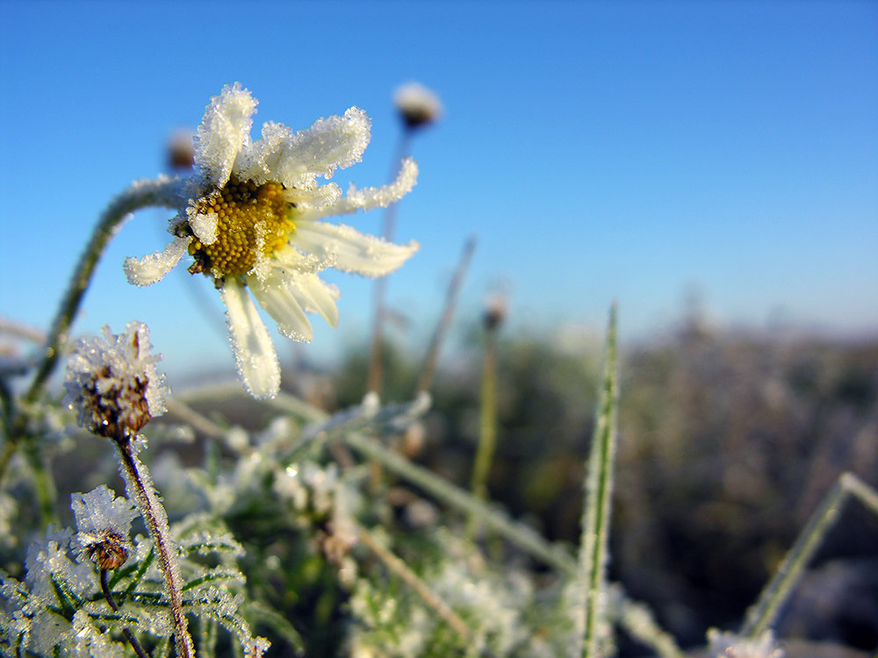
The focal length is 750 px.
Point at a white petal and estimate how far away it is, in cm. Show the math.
Pixel: (306, 149)
Edge pixels: (236, 170), (370, 132)
Size in pixels = sqrt((370 - 236)^2 + (170 - 132)^2) = 139 px
True size: about 1.8 cm
Depth = focal length * true size / size in pixels = 750 * 1.8 / 139 = 9.7 cm
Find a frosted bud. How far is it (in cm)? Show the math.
Pixel: (115, 382)
Edge pixels: (109, 438), (129, 322)
Size in pixels = sqrt((129 - 109)^2 + (438 - 322)^2) = 118 px
True size: about 1.2 cm
Depth = focal length * true size / size in pixels = 750 * 1.2 / 118 = 7.6 cm
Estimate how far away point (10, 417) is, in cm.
11.8
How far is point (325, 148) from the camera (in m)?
0.095
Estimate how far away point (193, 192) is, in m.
0.095
